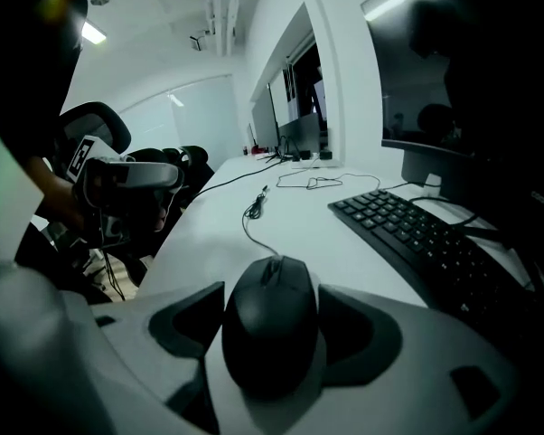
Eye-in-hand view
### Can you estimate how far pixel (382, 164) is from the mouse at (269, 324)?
23.8 inches

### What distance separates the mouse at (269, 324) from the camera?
2.9 inches

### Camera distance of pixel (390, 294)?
3.5 inches

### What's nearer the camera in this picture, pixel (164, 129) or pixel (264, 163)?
pixel (264, 163)

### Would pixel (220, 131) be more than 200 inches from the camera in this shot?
no

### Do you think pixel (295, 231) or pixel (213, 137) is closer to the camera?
pixel (295, 231)

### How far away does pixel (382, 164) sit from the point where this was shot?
16.4 inches

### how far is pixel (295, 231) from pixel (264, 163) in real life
31.9 inches

